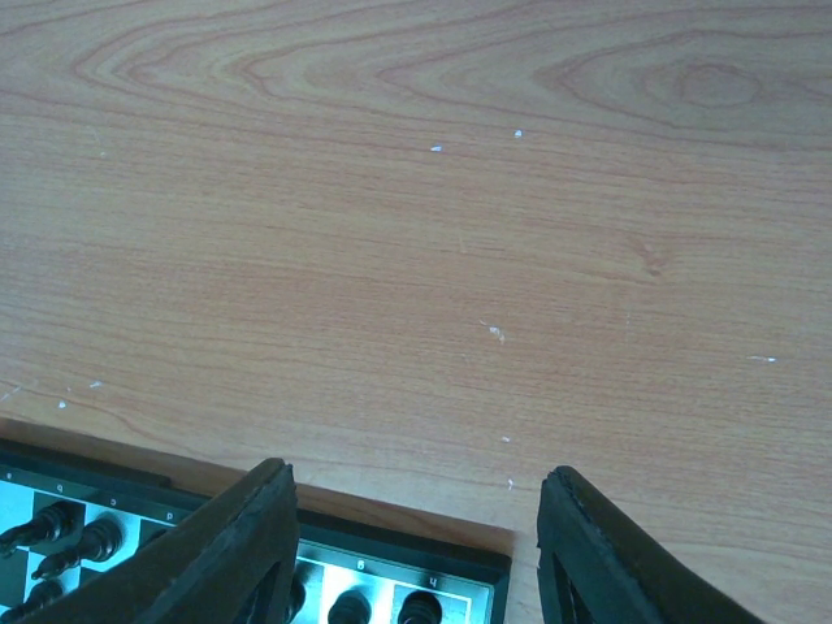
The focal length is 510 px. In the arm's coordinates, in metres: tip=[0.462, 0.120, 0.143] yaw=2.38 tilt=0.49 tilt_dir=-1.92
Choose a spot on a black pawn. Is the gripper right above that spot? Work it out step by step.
Black pawn: at (99, 542)
Going straight down, the gripper lands at: (486, 389)
Error right in the picture: about -0.177 m
Error up in the picture: about -0.076 m
Picture right, in the arm's axes = (cos(yaw), sin(yaw)) = (cos(2.38), sin(2.38)) = (-0.724, 0.690)
Picture up, in the arm's axes = (-sin(yaw), cos(yaw)) = (-0.690, -0.724)
Move = error right * picture right + error up * picture up = -0.177 * (-0.724, 0.690) + (-0.076) * (-0.690, -0.724) = (0.181, -0.067) m
New position = tip + move = (0.462, 0.120) + (0.181, -0.067) = (0.643, 0.053) m
Distance to move = sqrt(0.181^2 + (-0.067)^2) = 0.193 m
Lined up (within 0.02 m)? 0.193 >= 0.02, so no
